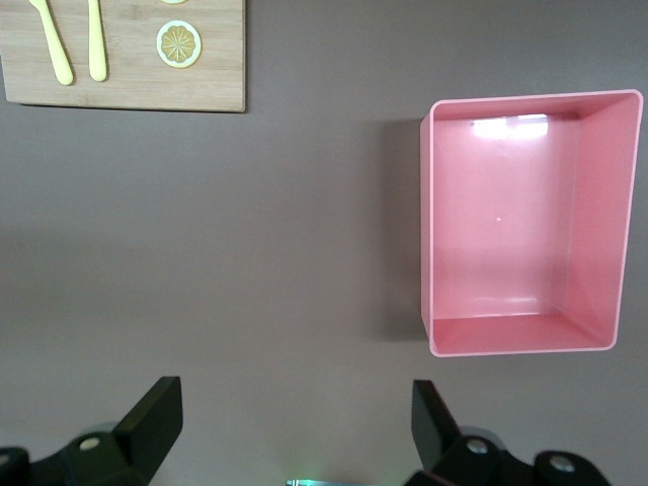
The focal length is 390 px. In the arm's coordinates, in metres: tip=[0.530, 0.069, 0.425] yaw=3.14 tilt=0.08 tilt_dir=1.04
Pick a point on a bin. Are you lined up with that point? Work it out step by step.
Bin: at (425, 222)
Where the gripper would land: (327, 232)
Gap right in the image ≈ 0.131 m
Gap up in the image ≈ 0.021 m
Image right, in the arm's axes = (cos(yaw), sin(yaw)) = (cos(3.14), sin(3.14)) = (-1.000, 0.002)
Image up, in the arm's axes = (-sin(yaw), cos(yaw)) = (-0.002, -1.000)
Move = gap right × image right + gap up × image up = 0.131 × (-1.000, 0.002) + 0.021 × (-0.002, -1.000) = (-0.131, -0.021) m
New position = tip + move = (0.530, 0.069) + (-0.131, -0.021) = (0.399, 0.048) m
Distance to move = √((-0.131)² + (-0.021)²) = 0.133 m
Lined up (within 0.02 m)? 0.133 ≥ 0.02, so no
